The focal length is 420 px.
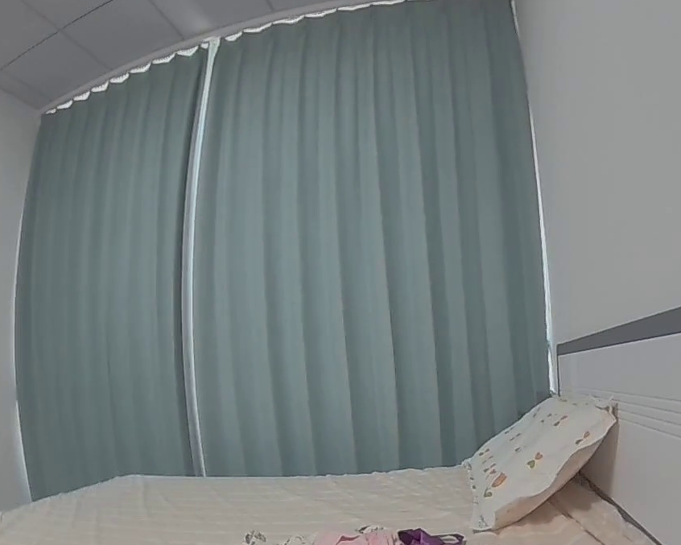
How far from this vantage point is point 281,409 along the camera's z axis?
6.604 feet

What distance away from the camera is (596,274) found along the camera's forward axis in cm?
102.0

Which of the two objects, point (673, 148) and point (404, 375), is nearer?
point (673, 148)

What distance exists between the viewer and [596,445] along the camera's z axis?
2.498 feet

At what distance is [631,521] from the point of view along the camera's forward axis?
0.613 metres

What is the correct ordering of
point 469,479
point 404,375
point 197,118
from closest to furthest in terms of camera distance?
1. point 469,479
2. point 404,375
3. point 197,118

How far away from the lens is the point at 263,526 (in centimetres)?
99.7

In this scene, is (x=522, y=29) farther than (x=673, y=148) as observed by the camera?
Yes

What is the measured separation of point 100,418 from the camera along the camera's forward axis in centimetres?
232.4

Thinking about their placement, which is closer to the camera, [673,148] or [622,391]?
[673,148]

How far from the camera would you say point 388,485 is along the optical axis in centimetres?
130.8

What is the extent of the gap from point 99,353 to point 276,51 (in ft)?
6.528

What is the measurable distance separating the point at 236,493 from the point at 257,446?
65.5cm

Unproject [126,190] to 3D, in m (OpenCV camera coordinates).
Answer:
(-1.301, -0.538, 2.601)

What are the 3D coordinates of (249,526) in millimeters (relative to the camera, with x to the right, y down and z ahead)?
(-281, 656, 1014)

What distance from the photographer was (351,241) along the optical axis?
209.3cm

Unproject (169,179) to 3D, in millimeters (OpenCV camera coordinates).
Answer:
(-988, -554, 2506)

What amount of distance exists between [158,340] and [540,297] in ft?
6.515

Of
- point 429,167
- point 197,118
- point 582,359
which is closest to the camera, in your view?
point 582,359

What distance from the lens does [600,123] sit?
95.8 cm

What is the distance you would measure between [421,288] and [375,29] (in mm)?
1540

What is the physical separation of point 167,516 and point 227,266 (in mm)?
1335

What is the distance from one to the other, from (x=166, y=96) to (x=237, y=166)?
833 millimetres
